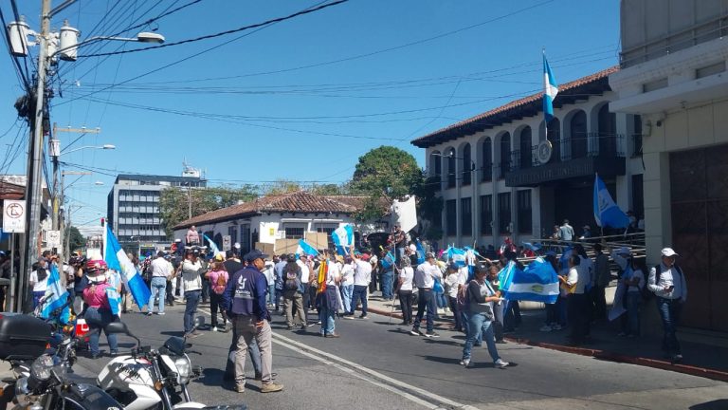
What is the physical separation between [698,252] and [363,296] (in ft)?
28.1

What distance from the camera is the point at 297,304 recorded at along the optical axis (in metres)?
14.5

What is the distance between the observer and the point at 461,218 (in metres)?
34.2

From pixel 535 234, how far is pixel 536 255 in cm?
1181

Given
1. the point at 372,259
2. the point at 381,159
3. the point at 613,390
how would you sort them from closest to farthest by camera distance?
the point at 613,390 → the point at 372,259 → the point at 381,159

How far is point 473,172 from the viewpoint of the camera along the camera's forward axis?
33.0 meters

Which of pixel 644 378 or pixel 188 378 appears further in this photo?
pixel 644 378

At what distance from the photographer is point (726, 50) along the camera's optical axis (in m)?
11.1

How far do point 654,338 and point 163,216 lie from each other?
64779 mm

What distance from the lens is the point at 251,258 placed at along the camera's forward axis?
356 inches

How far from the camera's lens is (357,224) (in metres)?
39.5

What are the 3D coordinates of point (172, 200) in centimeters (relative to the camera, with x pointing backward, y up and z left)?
(-7081, 47, 2100)

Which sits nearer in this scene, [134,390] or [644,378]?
[134,390]

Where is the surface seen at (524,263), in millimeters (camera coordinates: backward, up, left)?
(-16609, -1504, -4144)

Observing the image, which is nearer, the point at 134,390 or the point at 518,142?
the point at 134,390

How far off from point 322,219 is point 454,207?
8.55 metres

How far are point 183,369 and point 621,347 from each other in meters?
8.99

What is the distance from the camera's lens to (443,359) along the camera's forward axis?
36.9 feet

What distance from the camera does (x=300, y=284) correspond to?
1432 centimetres

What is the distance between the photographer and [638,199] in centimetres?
2300

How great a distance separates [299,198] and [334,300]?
2634 centimetres

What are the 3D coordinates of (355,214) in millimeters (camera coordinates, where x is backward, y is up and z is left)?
(-39000, -603, 488)

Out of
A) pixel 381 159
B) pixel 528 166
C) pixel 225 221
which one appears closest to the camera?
pixel 528 166
